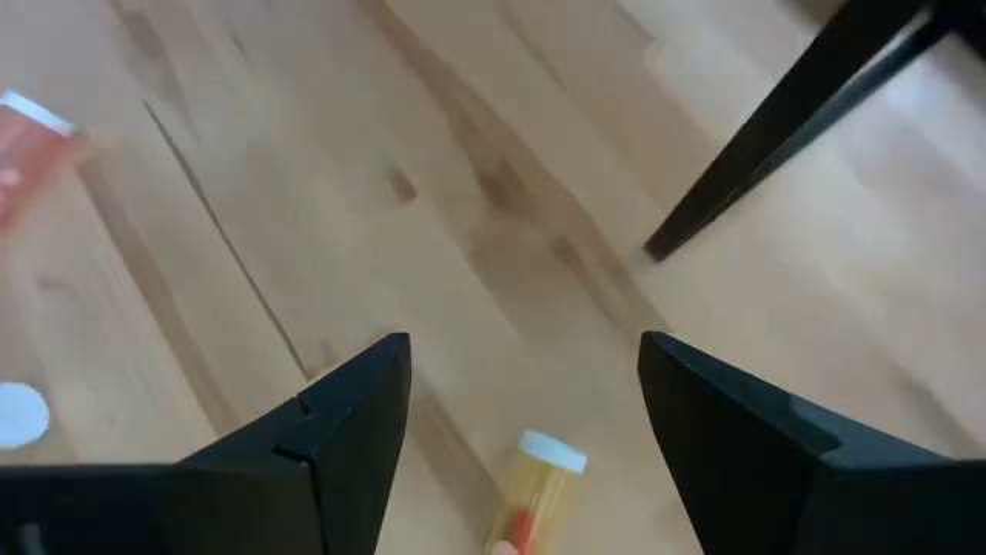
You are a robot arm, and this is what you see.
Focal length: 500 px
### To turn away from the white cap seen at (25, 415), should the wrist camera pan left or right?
right

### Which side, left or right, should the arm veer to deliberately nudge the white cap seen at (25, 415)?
left

